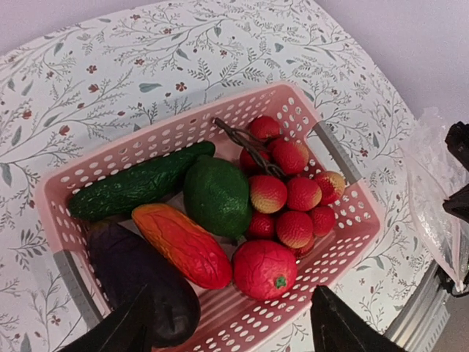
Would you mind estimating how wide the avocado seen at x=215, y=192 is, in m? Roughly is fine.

0.06

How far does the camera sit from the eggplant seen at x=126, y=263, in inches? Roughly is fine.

7

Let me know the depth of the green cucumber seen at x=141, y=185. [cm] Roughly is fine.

23

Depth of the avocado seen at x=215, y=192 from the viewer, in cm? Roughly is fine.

22

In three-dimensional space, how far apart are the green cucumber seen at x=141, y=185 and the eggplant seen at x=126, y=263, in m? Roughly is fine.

0.08

